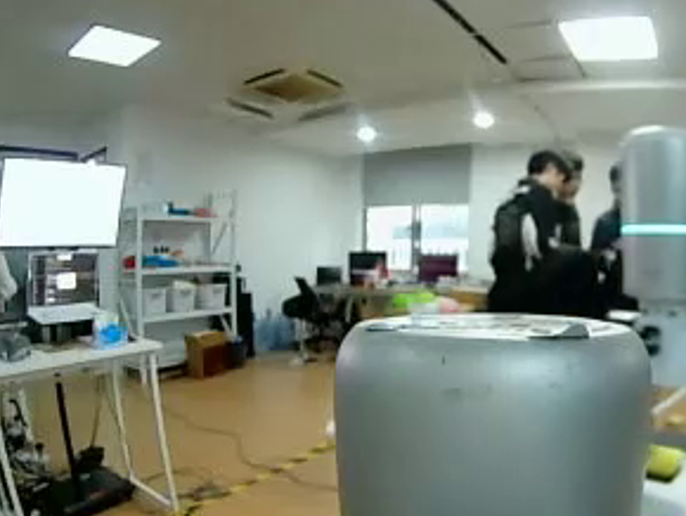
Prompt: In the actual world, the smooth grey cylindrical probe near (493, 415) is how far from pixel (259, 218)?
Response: About 5.52 m.

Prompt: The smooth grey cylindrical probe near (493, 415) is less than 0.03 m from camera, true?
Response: No.

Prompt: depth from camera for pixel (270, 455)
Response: Roughly 2.61 m from the viewpoint.

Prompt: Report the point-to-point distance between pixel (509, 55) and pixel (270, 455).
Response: Best guess: 3.14 m.

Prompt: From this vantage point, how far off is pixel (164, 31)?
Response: Depth: 3.16 m.

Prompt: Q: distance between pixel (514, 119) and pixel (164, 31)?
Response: roughly 3.25 m

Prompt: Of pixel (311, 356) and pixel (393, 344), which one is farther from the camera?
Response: Pixel (311, 356) is more distant.

